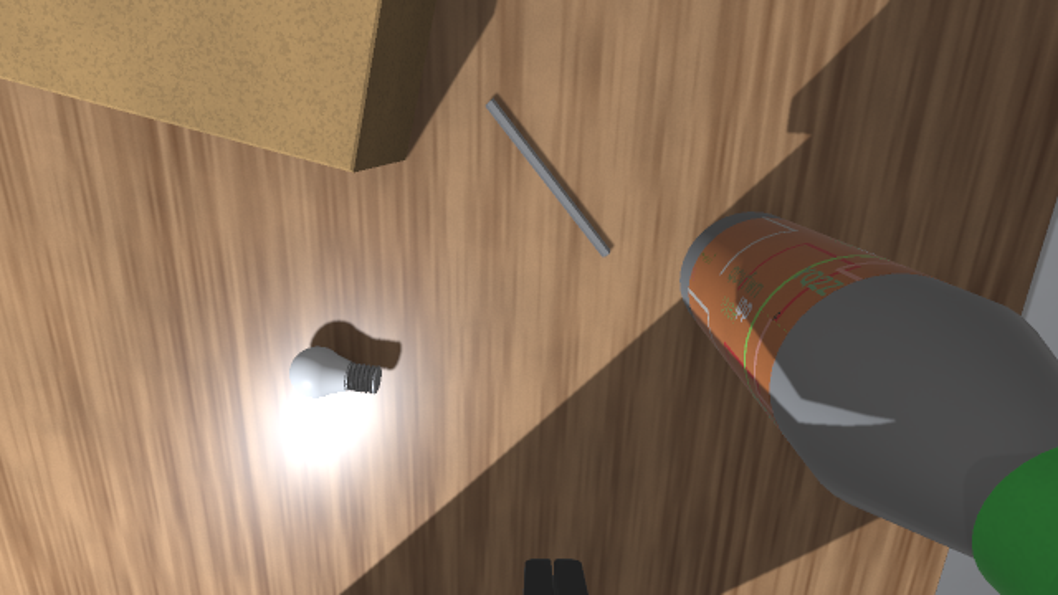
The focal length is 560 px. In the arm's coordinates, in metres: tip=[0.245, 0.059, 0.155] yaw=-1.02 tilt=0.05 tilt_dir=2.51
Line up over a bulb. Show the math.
Bulb: at (331, 374)
Going straight down, the gripper lands at: (549, 351)
Offset right in the image ≈ -0.087 m
Offset up in the image ≈ -0.006 m
Image right, in the arm's axes = (cos(yaw), sin(yaw)) = (cos(-1.02), sin(-1.02)) = (0.523, -0.852)
Image up, in the arm's axes = (-sin(yaw), cos(yaw)) = (0.852, 0.523)
Move = offset right * image right + offset up * image up = -0.087 * (0.523, -0.852) + (-0.006) * (0.852, 0.523) = (-0.051, 0.071) m
Target = tip + move = (0.245, 0.059) + (-0.051, 0.071) = (0.194, 0.130) m
Distance to move = sqrt((-0.051)^2 + 0.071^2) = 0.087 m
Lined up before moving (within 0.02 m)? 0.087 >= 0.02, so no
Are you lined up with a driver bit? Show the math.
Driver bit: at (548, 177)
Going straight down, the gripper lands at: (549, 351)
Offset right in the image ≈ -0.004 m
Offset up in the image ≈ 0.073 m
Image right, in the arm's axes = (cos(yaw), sin(yaw)) = (cos(-1.02), sin(-1.02)) = (0.523, -0.852)
Image up, in the arm's axes = (-sin(yaw), cos(yaw)) = (0.852, 0.523)
Move = offset right * image right + offset up * image up = -0.004 * (0.523, -0.852) + 0.073 * (0.852, 0.523) = (0.060, 0.042) m
Target = tip + move = (0.245, 0.059) + (0.060, 0.042) = (0.305, 0.101) m
Distance to move = sqrt(0.060^2 + 0.042^2) = 0.073 m
Lined up (within 0.02 m)? 0.073 >= 0.02, so no
